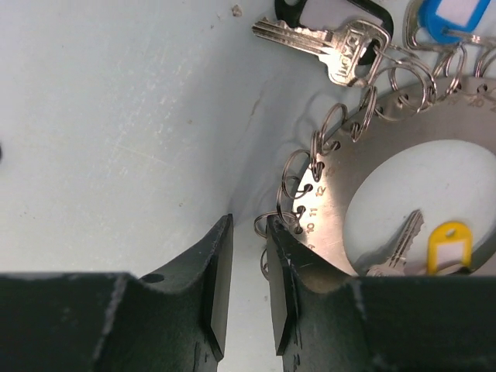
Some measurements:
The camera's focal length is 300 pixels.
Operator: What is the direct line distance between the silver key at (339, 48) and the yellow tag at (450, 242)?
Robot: 11.9 centimetres
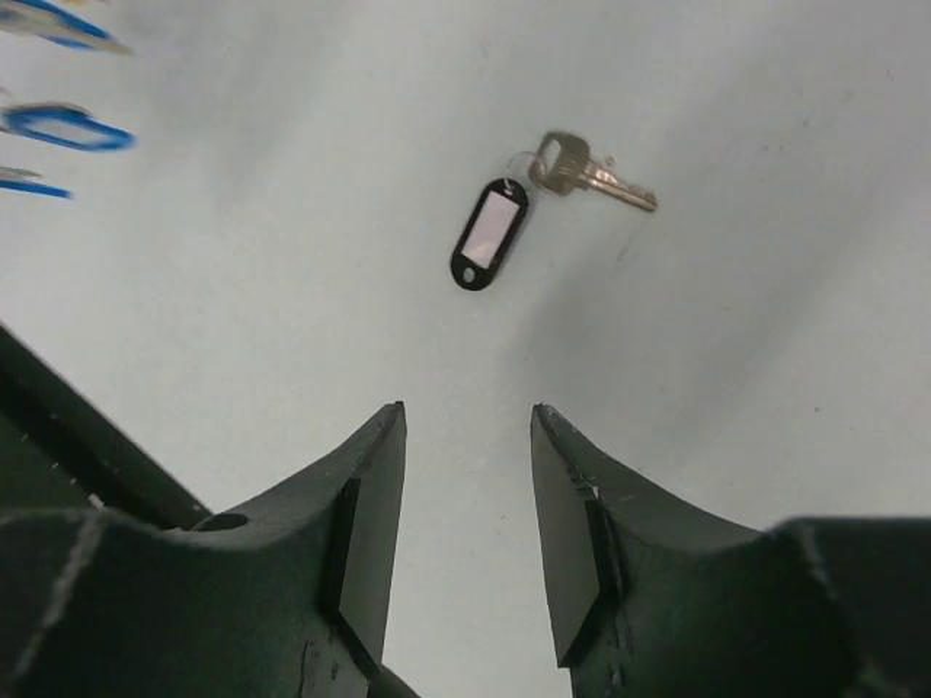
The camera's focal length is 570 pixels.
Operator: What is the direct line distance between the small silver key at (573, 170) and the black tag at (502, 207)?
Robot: 3.2 centimetres
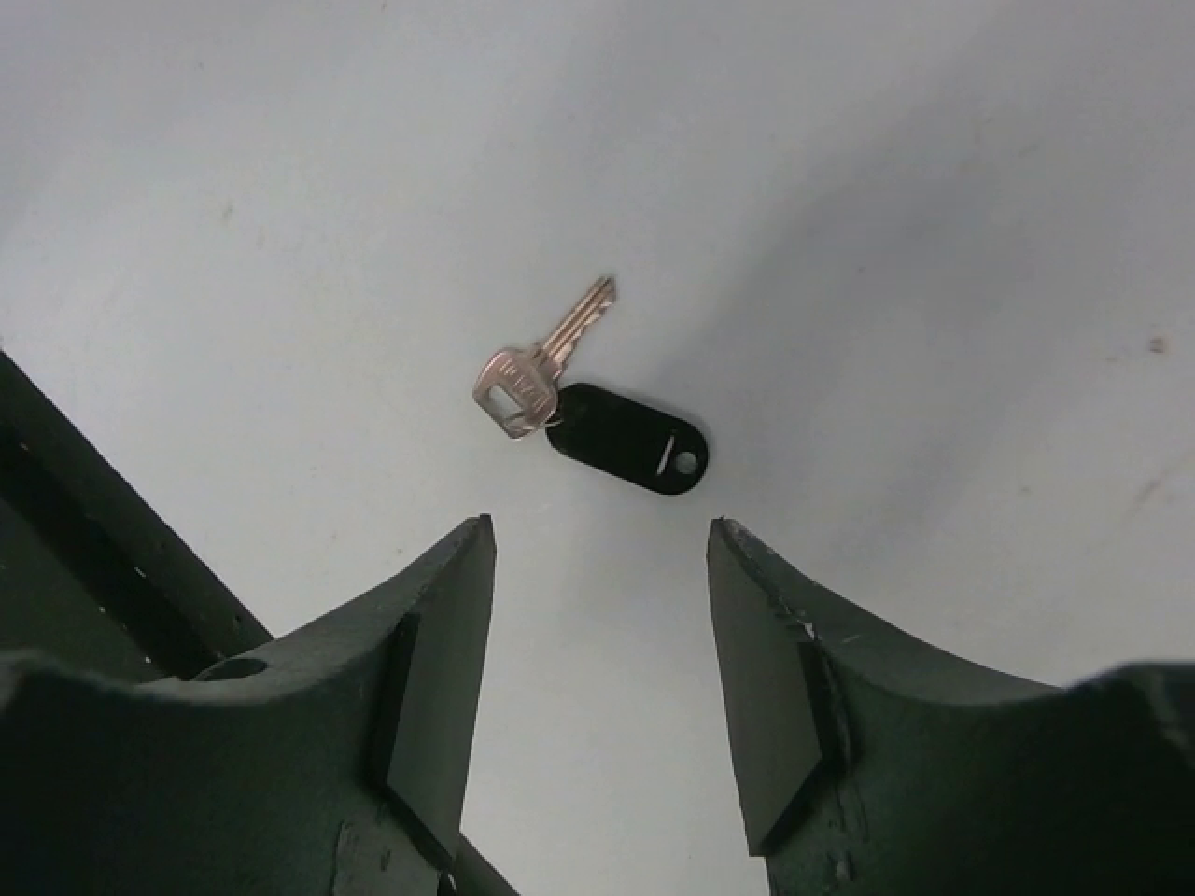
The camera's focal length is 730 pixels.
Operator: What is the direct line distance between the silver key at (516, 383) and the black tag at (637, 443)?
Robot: 4.1 centimetres
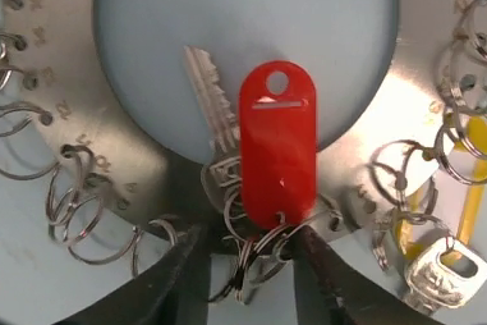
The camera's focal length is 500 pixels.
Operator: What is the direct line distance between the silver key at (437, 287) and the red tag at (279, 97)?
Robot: 8.1 centimetres
